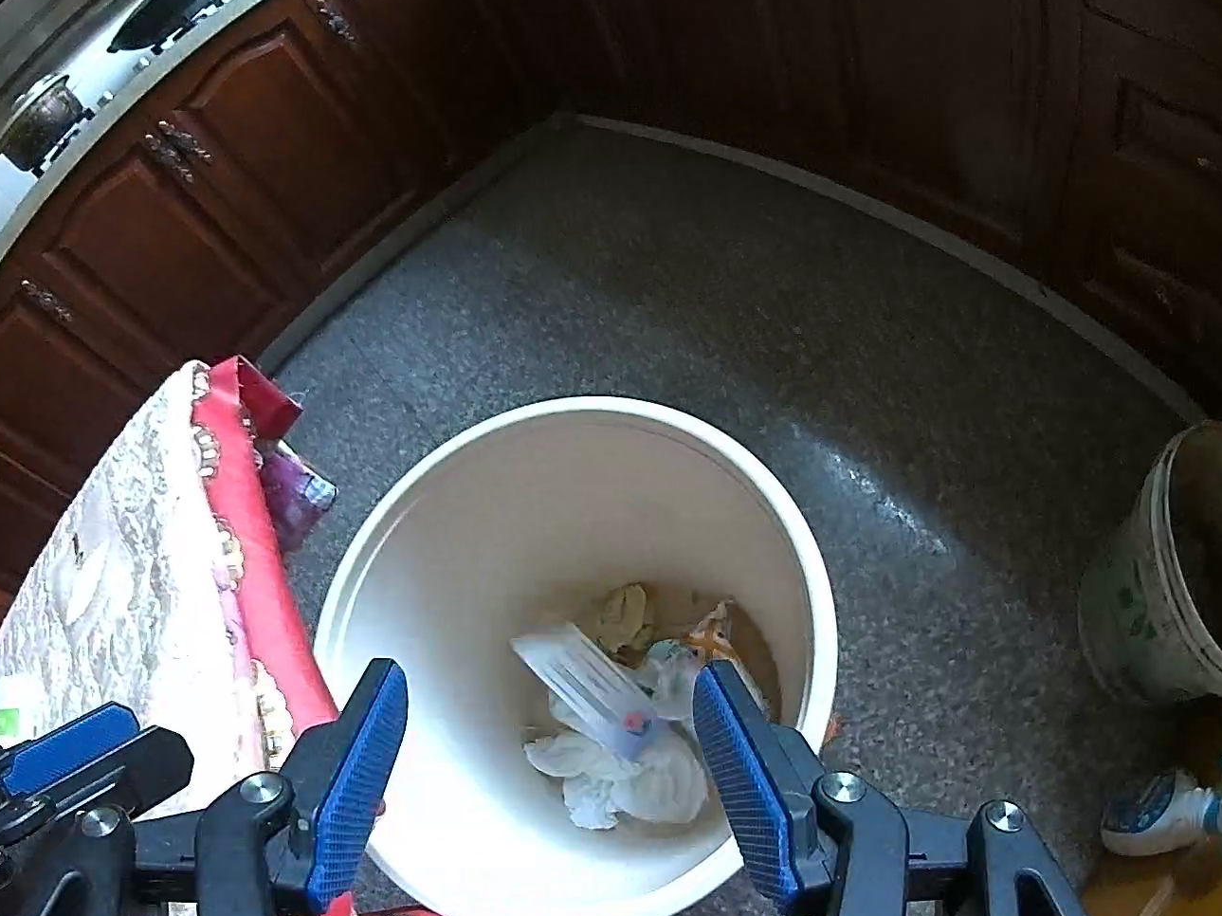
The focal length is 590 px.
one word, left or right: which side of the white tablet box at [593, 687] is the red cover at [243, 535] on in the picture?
left
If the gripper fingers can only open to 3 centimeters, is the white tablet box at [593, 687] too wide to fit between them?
yes
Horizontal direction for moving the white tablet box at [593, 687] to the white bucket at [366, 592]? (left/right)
left
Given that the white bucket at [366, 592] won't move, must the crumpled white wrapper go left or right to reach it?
left
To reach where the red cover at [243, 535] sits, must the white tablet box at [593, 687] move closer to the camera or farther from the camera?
closer
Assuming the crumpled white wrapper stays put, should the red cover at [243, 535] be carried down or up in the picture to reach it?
down
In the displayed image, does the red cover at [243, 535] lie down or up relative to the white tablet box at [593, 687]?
up
